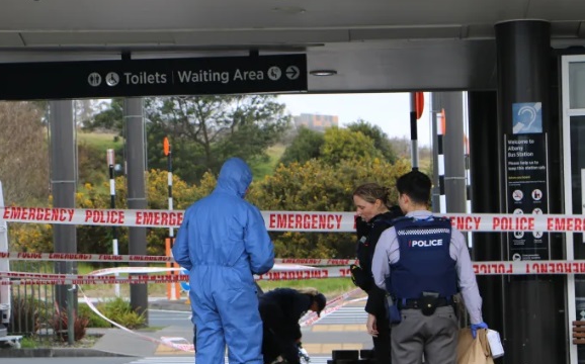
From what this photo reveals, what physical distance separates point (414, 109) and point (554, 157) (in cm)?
626

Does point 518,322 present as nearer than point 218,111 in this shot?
Yes

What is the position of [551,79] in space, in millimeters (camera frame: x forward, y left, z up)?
(8434, -1792, 712)

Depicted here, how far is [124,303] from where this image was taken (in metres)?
24.9

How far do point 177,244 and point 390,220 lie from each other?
132 cm

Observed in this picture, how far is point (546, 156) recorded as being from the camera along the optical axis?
27.3 feet

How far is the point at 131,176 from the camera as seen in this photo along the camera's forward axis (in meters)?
24.1

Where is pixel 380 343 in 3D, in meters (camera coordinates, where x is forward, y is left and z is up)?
(7.56, -0.55, -1.01)

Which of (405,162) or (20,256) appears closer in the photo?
(20,256)

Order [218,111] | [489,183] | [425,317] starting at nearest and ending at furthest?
[425,317] < [489,183] < [218,111]

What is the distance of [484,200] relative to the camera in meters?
11.9

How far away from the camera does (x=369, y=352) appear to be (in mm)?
13818

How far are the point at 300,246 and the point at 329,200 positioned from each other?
11.3 ft

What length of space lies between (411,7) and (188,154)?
44.1m

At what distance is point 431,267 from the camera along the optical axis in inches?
271

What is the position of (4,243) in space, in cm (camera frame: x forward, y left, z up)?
(1744, 422, -90)

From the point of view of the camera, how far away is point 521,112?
8.29m

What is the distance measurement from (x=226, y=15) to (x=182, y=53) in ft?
6.27

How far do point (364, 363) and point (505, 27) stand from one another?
6159mm

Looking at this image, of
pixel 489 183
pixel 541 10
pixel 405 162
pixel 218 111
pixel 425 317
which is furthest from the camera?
pixel 218 111

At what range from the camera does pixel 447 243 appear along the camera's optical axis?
22.7 ft

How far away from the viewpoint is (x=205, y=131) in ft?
173

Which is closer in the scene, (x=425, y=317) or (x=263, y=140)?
(x=425, y=317)
